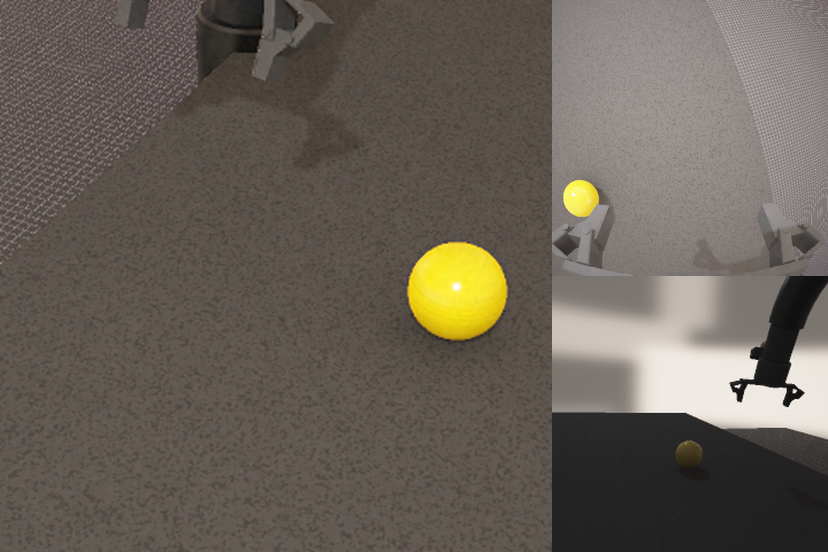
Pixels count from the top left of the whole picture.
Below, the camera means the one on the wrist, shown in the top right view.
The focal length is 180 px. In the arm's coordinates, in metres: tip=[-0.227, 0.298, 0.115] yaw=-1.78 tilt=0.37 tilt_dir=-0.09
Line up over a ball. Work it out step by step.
Ball: at (581, 197)
Spot straight below the gripper: (690, 165)
Gap right in the image ≈ -0.147 m
Gap up in the image ≈ -0.038 m
Image right, in the arm's axes = (cos(yaw), sin(yaw)) = (cos(-1.78), sin(-1.78)) = (-0.208, -0.978)
Image up, in the arm's axes = (-sin(yaw), cos(yaw)) = (0.978, -0.208)
Move = gap right · image right + gap up · image up = -0.147 · (-0.208, -0.978) + (-0.038) · (0.978, -0.208) = (-0.007, 0.152) m
New position = tip + move = (-0.227, 0.298) + (-0.007, 0.152) = (-0.234, 0.450) m
Distance to move = √((-0.007)² + 0.152²) = 0.152 m
Already lined up (within 0.02 m)? 0.152 ≥ 0.02, so no
